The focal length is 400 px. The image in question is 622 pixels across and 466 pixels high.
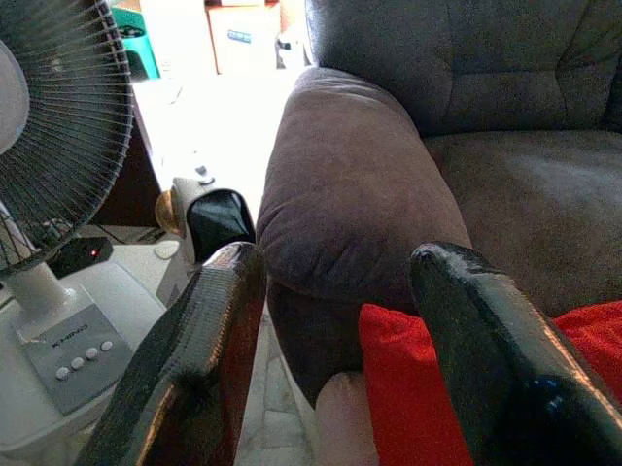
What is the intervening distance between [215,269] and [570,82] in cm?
101.1

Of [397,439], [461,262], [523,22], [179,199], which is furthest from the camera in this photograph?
[179,199]

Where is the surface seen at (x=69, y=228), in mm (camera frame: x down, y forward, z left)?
(-4, 398, 253)

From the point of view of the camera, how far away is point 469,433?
0.243 ft

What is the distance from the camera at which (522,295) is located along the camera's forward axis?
69 mm

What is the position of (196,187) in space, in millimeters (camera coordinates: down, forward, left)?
(-123, 1062, 323)

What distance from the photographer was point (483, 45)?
0.793 meters

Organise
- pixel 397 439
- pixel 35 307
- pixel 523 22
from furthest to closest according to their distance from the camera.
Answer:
pixel 523 22
pixel 35 307
pixel 397 439

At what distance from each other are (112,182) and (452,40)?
2.312 feet

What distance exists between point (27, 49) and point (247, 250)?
0.365m

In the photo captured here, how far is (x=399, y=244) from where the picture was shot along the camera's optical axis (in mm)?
422

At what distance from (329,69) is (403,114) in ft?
0.631

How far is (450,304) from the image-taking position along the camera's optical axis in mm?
80

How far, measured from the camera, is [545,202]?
0.609 metres

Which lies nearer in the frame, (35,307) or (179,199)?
(35,307)

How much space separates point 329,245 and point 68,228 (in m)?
0.271

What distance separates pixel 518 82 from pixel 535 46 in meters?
0.075

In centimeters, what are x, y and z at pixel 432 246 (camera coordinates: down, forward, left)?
(0.3, 9.9, -3.0)

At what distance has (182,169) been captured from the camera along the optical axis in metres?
1.138

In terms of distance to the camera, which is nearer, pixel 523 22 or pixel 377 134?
pixel 377 134

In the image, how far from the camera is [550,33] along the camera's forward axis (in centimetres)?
80.0

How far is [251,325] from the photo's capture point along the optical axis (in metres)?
0.083

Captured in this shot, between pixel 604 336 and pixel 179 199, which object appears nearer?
pixel 604 336
